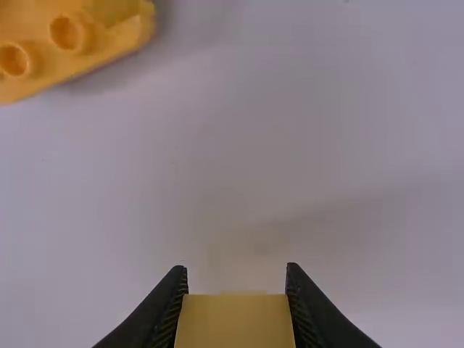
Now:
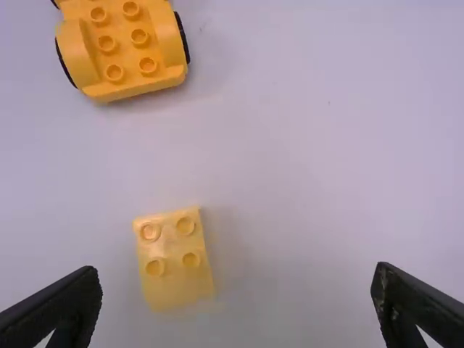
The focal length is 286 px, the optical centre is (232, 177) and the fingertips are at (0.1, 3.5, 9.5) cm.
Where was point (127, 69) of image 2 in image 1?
[36, 48]
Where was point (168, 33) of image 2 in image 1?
out of view
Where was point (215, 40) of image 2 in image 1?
out of view
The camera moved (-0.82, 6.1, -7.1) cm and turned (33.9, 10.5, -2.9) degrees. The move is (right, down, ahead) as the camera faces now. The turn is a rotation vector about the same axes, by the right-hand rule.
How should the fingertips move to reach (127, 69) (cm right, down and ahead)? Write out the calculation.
In image 1: (36, 48)
Lens distortion: small
Without the rotation = (36, 48) rotated by (-33.9, -10.5, 2.9) degrees = (-25, 209)
Parallax in x = -25 − 127 = -152 px
Pixels from centre = -25 − 232 = -257 px
Depth = (focal length × move right − pixels from centre × move ahead) ÷ parallax = (286 × (-0.82) − (-257) × (-7.1)) ÷ (-152) = (-234.52 − 1824.7) ÷ (-152) = -2059.22 ÷ (-152) = 13.5 cm
Right of the camera = (x − centre x) × depth ÷ focal length = (127 − 232) × 13.5 ÷ 286 = -5.0 cm
Down from the camera = (y − centre y) × depth ÷ focal length = (69 − 177) × 13.5 ÷ 286 = -5.1 cm
Offset = (right, down, depth) − fingertips = (-5.0, -5.1, 13.5) − (0.1, 3.5, 9.5) = (-5.1, -8.6, 4.0) cm
Would closing now pinch that exact spot? no
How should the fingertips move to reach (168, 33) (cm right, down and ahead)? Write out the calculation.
In image 1: out of view, so can't triangulate
Depth by eye ≈ 13.2 cm
Right of the camera = (x − centre x) × depth ÷ focal length = (168 − 232) × 13.2 ÷ 286 = -3.0 cm
Down from the camera = (y − centre y) × depth ÷ focal length = (33 − 177) × 13.2 ÷ 286 = -6.6 cm
Offset = (right, down, depth) − fingertips = (-3.0, -6.6, 13.2) − (0.1, 3.5, 9.5) = (-3.1, -10.1, 3.7) cm
Would closing now pinch that exact spot? no
